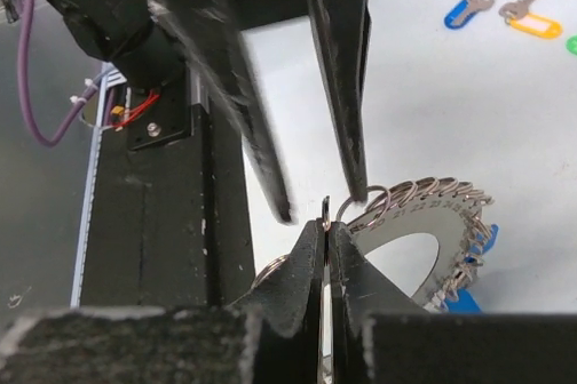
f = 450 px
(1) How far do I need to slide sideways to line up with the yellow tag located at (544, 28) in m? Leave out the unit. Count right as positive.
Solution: 0.20
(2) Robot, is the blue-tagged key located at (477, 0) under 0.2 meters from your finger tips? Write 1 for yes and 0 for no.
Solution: 0
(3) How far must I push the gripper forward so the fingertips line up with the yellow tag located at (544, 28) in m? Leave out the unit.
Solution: 0.29
